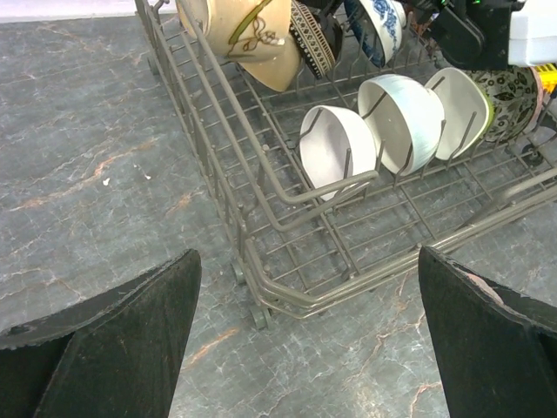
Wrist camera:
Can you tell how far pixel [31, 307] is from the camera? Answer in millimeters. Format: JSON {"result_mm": 395}
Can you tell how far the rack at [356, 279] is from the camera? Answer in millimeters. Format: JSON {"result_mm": 270}
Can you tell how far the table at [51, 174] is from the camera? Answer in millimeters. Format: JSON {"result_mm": 473}
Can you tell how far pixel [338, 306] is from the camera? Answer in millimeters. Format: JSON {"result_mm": 416}
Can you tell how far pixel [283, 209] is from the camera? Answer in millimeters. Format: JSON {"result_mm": 472}
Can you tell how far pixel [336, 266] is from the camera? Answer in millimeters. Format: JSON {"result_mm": 441}
